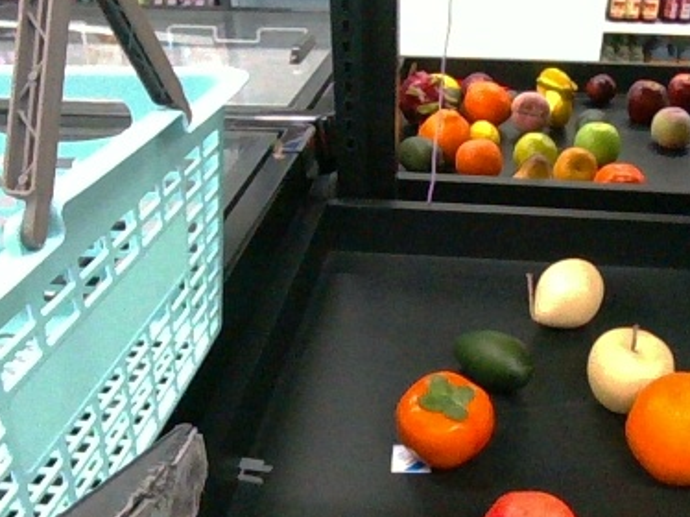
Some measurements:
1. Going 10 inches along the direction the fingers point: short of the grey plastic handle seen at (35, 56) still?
no
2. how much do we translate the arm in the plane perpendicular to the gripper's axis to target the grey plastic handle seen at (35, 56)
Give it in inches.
6 inches to the left / 0 inches up
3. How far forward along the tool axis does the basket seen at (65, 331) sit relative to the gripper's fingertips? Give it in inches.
approx. 8 inches
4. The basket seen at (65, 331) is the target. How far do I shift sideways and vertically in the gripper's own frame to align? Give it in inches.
7 inches to the left / 4 inches down
